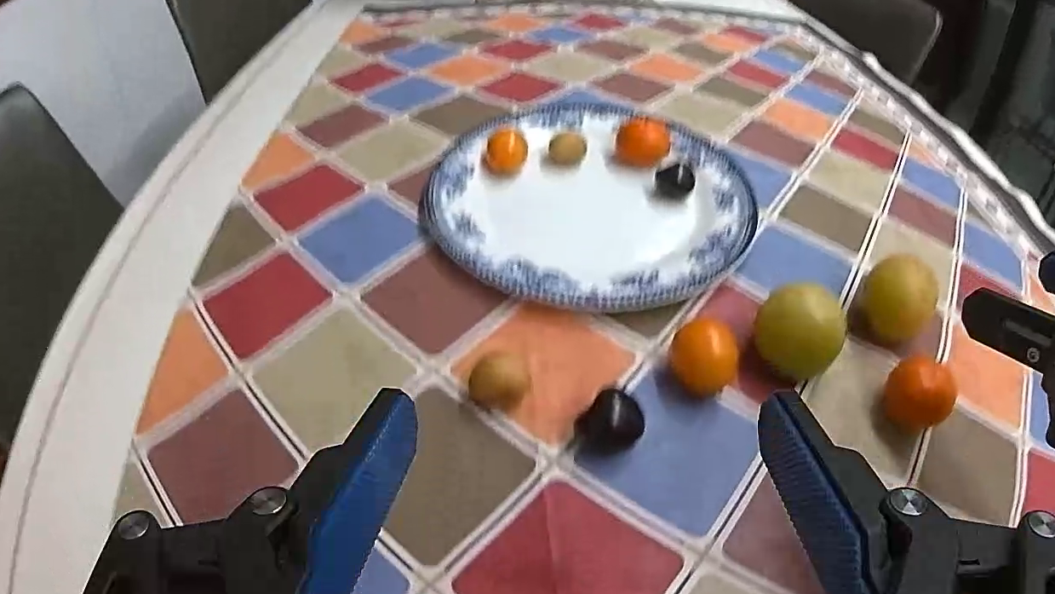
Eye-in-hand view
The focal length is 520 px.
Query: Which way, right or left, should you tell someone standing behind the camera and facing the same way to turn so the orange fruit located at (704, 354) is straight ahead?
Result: Right
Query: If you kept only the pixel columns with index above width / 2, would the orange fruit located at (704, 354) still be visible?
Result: Yes
